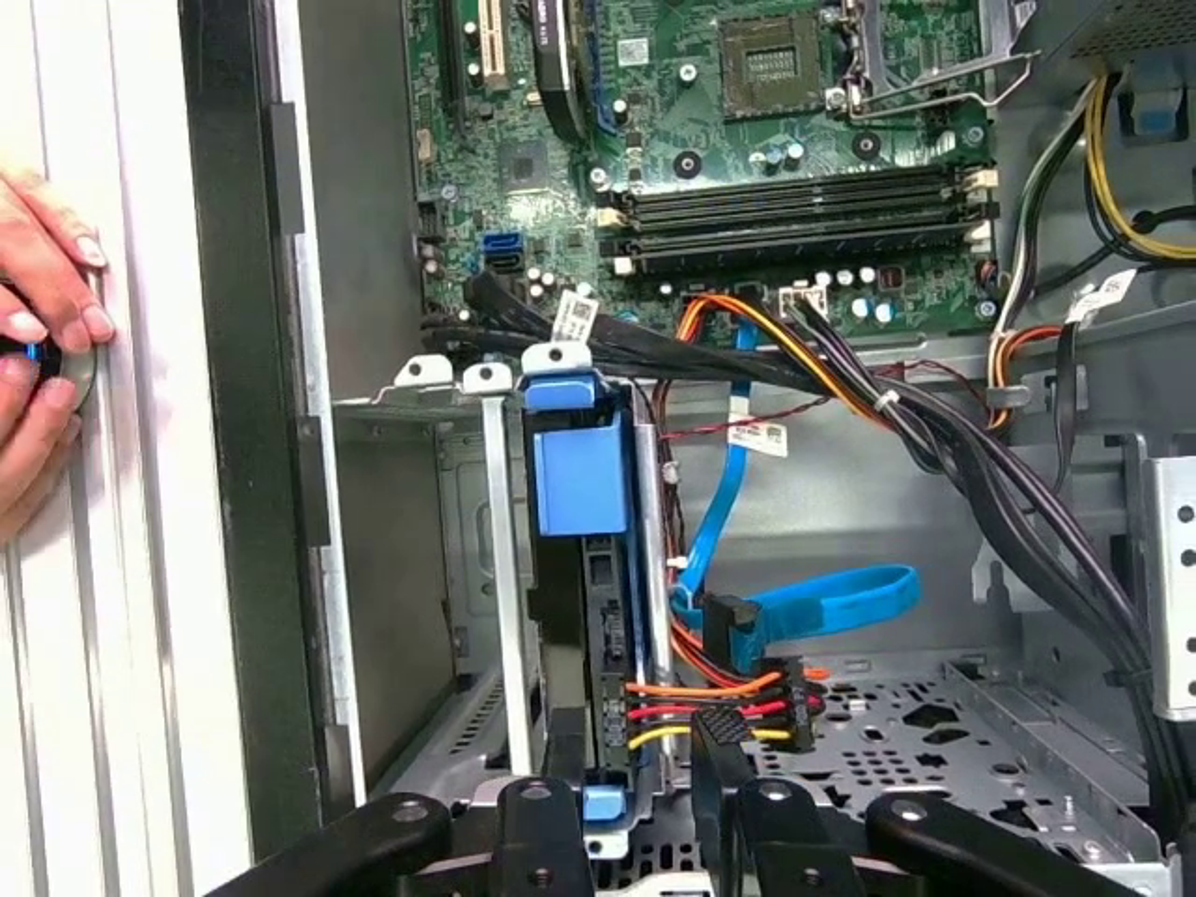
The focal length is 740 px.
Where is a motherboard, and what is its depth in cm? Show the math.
Location: (638, 154)
Edges: (417, 168), (989, 168)
Apparent size = 989 − 417 = 572 px
Physical size ≈ 24.0 cm
Depth = focal length × physical size / apparent size = 740 × 24.0 / 572 = 31.0 cm
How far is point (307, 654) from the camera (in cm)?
17.7
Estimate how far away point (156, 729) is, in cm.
37.1
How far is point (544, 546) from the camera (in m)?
0.19
